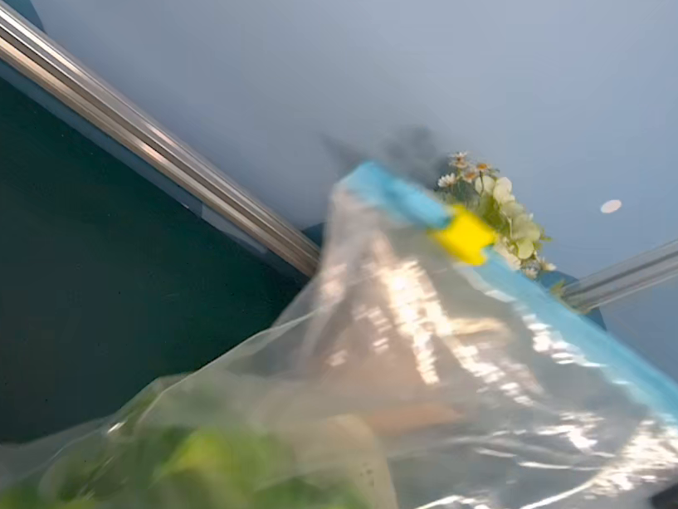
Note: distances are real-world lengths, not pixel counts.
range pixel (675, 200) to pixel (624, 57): 10.6 inches
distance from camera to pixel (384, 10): 21.2 inches
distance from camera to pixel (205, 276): 25.8 inches
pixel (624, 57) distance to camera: 24.7 inches
